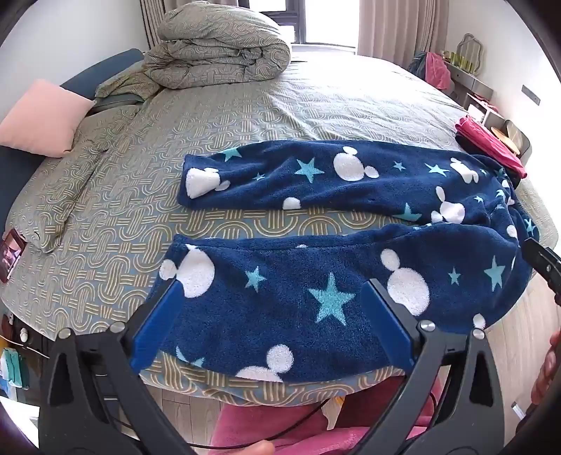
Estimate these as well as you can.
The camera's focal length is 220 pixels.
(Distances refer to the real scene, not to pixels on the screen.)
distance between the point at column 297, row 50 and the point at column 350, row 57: 41.1 in.
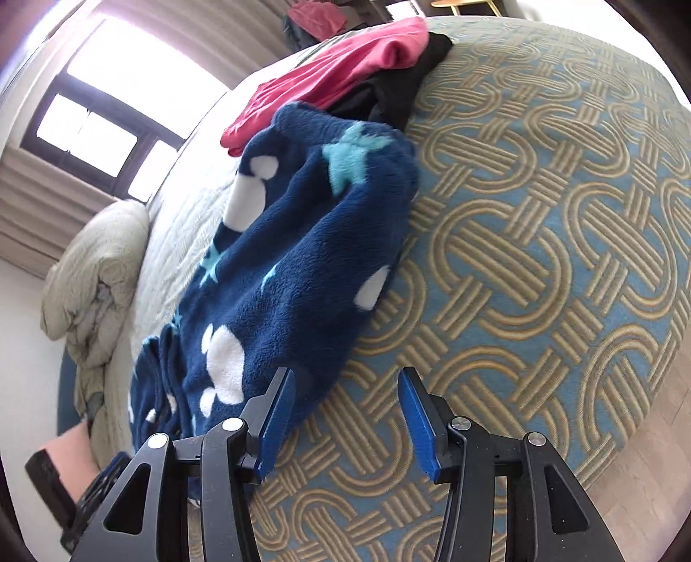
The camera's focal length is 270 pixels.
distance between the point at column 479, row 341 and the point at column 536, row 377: 1.6 in.
